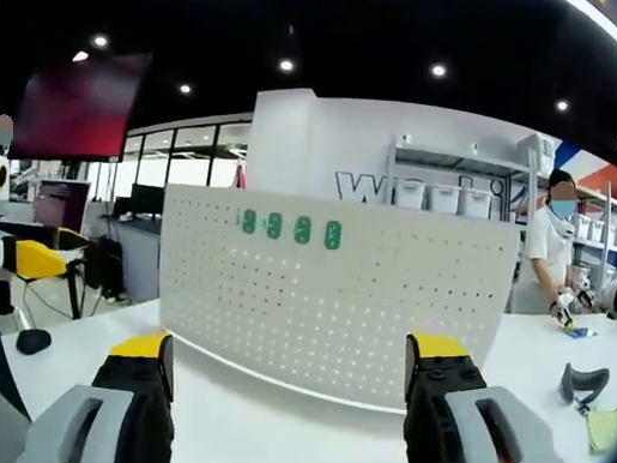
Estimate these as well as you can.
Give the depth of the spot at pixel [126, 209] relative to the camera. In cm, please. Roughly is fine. 230cm
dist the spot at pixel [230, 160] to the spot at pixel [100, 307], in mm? 2847mm
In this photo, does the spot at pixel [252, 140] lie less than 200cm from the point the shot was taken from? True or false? false
